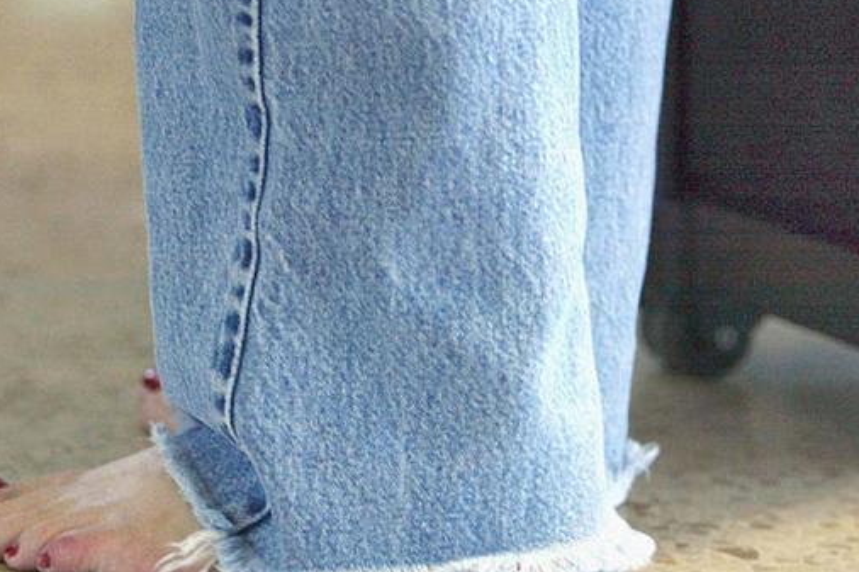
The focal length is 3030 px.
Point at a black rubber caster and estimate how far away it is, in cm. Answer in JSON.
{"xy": [696, 338], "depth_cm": 135.6}
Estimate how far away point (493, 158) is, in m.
0.951
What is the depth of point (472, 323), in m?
0.960
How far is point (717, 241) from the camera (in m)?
1.299
